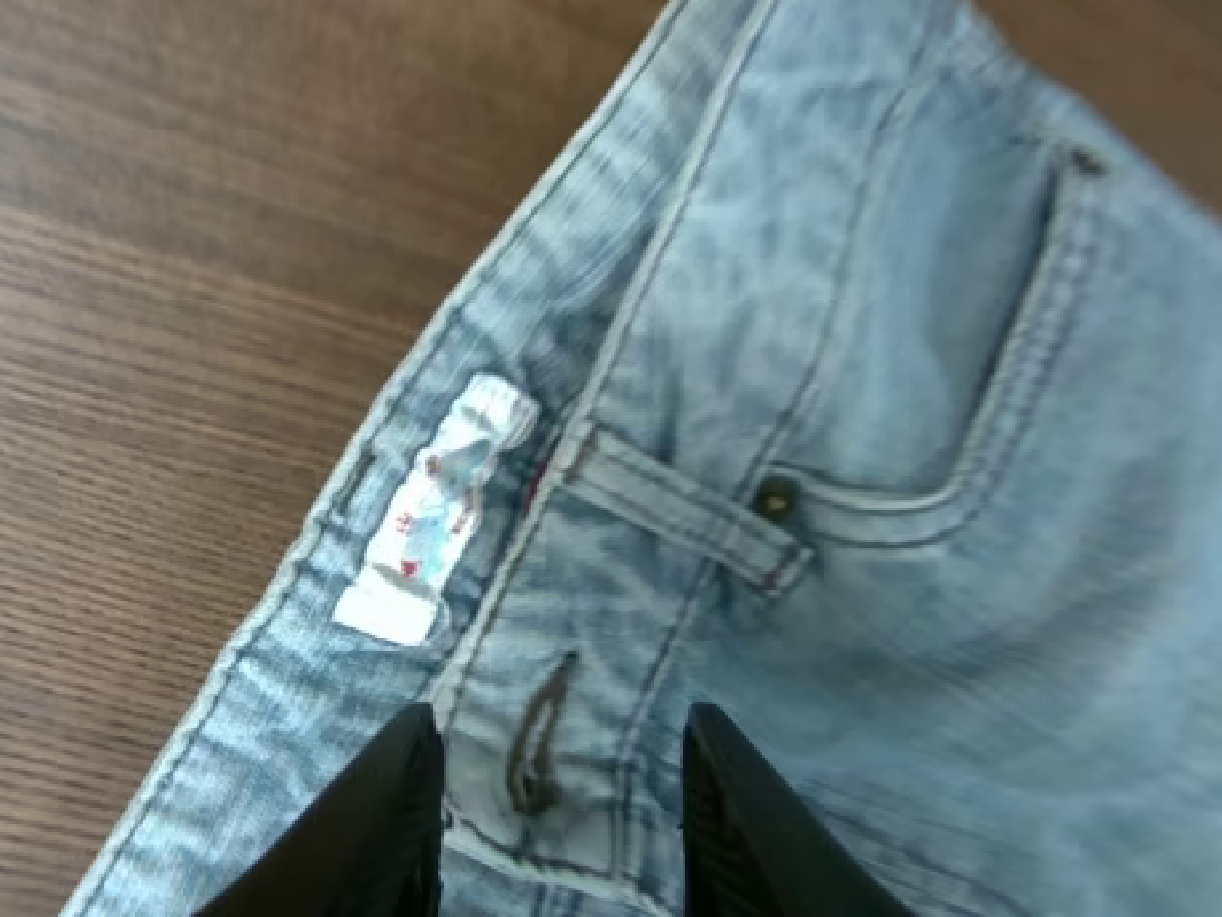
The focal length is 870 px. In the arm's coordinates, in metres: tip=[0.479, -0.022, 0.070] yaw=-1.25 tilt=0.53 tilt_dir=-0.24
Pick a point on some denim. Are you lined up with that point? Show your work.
Denim: pixel (848, 288)
Spot straight below the gripper: (452, 616)
Error right in the picture ≈ 0.083 m
Error up in the picture ≈ 0.065 m
Picture right, in the arm's axes = (cos(yaw), sin(yaw)) = (cos(-1.25), sin(-1.25)) = (0.315, -0.949)
Picture up, in the arm's axes = (-sin(yaw), cos(yaw)) = (0.949, 0.315)
Move = error right × picture right + error up × picture up = 0.083 × (0.315, -0.949) + 0.065 × (0.949, 0.315) = (0.088, -0.058) m
New position = tip + move = (0.479, -0.022) + (0.088, -0.058) = (0.567, -0.080) m
Distance to move = √(0.088² + (-0.058)²) = 0.105 m
Lined up (within 0.02 m)? 0.105 ≥ 0.02, so no
